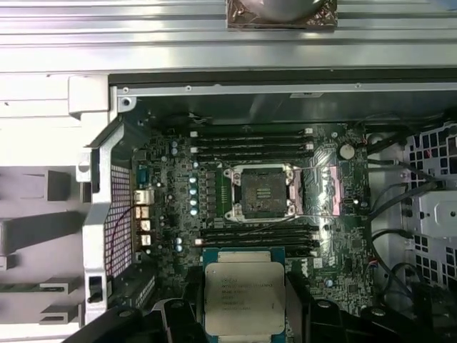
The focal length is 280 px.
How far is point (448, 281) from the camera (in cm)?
32.7
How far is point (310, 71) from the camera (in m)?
0.229
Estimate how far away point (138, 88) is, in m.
0.225
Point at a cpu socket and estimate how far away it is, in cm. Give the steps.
Pixel: (265, 189)
Edges: (231, 194), (301, 192)
Apparent span = √((301 - 231)² + (194 - 192)²) = 70 px
Physical span ≈ 9.2 cm
Distance = focal length · physical span / apparent span = 280 · 9.2 / 70 = 36.8 cm
